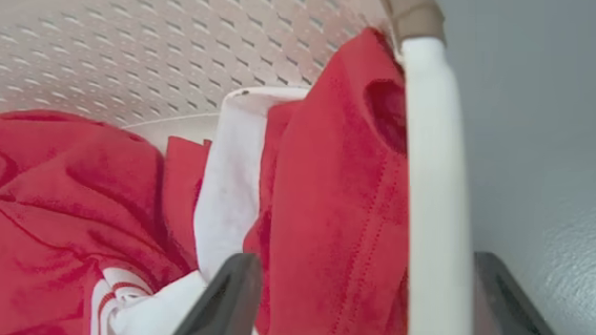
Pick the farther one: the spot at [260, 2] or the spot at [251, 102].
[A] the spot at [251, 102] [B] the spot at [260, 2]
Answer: [A] the spot at [251, 102]
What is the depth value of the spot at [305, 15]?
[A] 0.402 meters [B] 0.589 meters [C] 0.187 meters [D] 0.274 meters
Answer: [C] 0.187 meters
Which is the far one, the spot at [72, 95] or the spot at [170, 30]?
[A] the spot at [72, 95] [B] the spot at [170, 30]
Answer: [A] the spot at [72, 95]
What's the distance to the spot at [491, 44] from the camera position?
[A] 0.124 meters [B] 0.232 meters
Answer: [B] 0.232 meters
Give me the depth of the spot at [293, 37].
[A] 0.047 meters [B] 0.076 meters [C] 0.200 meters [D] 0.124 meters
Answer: [C] 0.200 meters
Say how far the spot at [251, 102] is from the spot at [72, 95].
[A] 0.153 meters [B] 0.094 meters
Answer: [B] 0.094 meters
